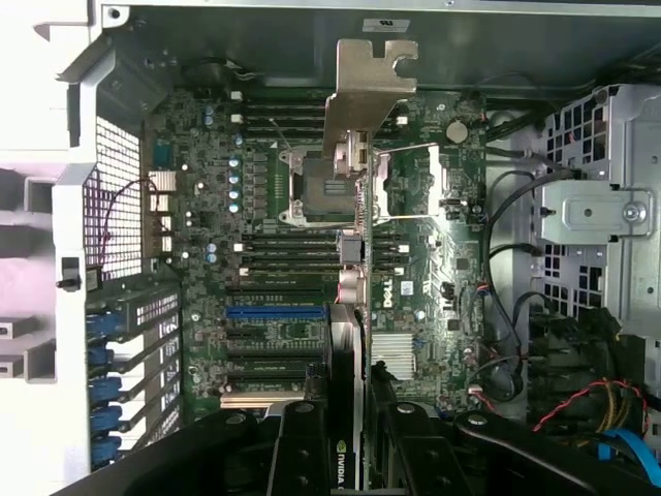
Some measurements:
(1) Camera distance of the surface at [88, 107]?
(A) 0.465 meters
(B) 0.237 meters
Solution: B
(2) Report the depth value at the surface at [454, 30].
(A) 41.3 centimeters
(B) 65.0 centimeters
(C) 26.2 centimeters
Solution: C
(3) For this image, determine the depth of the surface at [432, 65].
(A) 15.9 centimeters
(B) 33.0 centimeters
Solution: B
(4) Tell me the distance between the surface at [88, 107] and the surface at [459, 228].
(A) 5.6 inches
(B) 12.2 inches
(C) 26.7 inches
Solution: B
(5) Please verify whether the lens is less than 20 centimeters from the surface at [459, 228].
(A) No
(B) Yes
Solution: A
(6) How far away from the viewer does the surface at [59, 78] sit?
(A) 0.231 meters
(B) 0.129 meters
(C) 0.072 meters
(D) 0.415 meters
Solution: A
